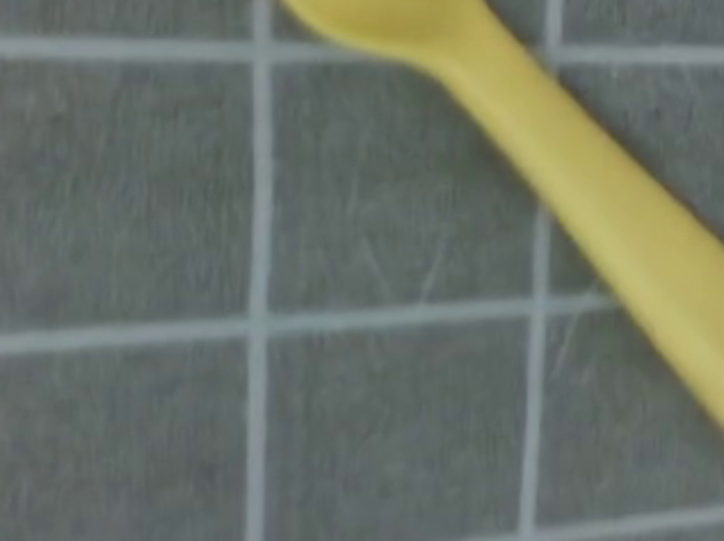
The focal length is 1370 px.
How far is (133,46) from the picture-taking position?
0.683ft

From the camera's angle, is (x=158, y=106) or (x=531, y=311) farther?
(x=531, y=311)

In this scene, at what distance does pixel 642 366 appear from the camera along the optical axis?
0.824 ft

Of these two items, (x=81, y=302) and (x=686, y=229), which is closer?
(x=81, y=302)

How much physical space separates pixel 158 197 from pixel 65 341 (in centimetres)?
2.6

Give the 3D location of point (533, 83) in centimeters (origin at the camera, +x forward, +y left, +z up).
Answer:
(23.3, -2.9, 3.1)

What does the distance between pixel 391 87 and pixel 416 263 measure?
2.9 centimetres

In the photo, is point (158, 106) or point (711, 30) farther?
point (711, 30)

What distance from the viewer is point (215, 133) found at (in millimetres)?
215

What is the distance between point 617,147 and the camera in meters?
0.242

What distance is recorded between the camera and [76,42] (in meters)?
0.205

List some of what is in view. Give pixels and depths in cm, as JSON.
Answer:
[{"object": "yellow fork", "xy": [510, 131], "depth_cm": 23.3}]

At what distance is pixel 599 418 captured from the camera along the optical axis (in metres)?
0.248

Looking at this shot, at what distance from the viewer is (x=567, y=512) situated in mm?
247

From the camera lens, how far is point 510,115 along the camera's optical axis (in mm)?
232

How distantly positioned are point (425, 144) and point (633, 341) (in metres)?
0.055

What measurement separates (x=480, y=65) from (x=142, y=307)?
0.069 metres

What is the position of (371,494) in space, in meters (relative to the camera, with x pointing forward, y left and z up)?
(0.231, -0.002, -0.038)
